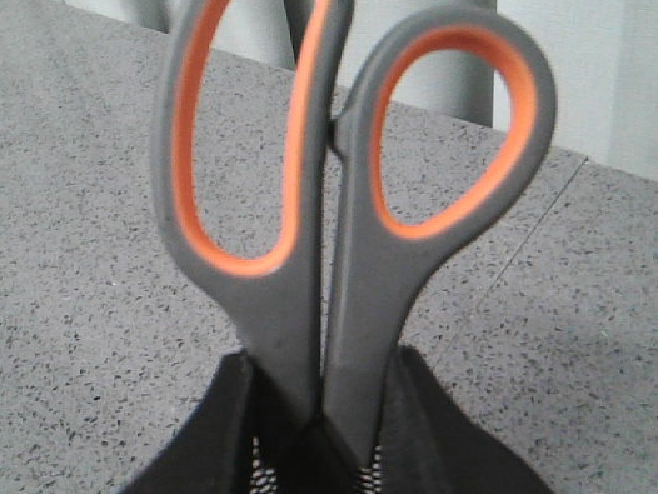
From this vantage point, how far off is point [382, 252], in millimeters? 105
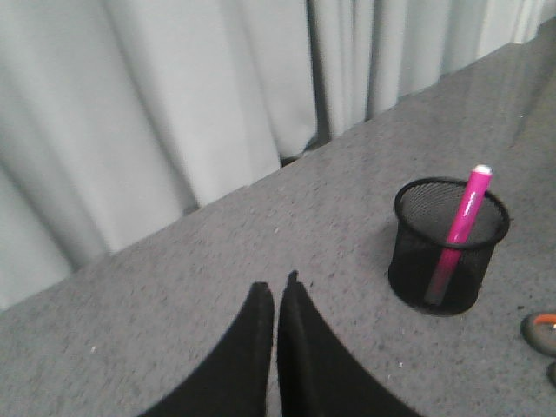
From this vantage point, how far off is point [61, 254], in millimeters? 436
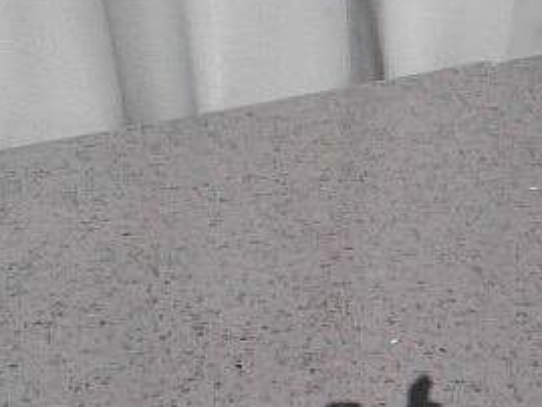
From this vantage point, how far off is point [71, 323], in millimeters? 420
